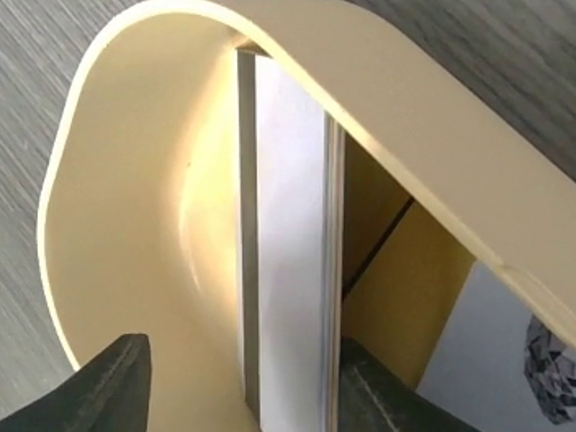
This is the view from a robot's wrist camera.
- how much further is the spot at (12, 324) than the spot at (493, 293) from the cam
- 15.4cm
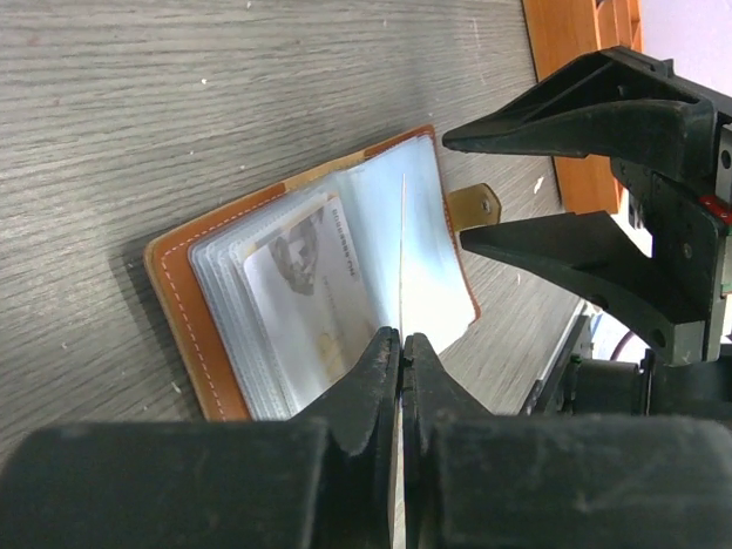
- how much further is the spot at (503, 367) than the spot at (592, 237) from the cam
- 12.2cm
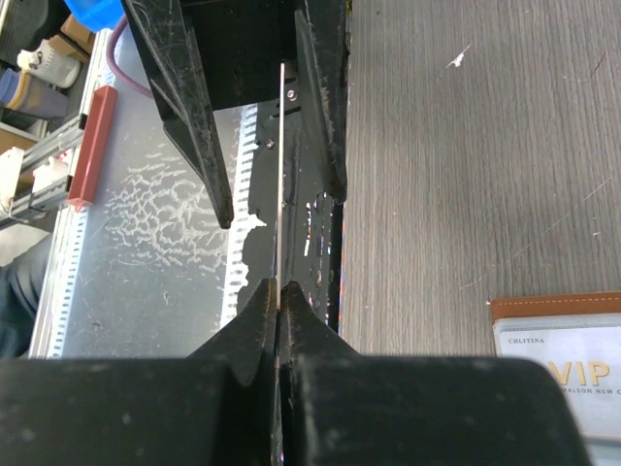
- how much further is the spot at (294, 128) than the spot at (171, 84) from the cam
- 27.6cm
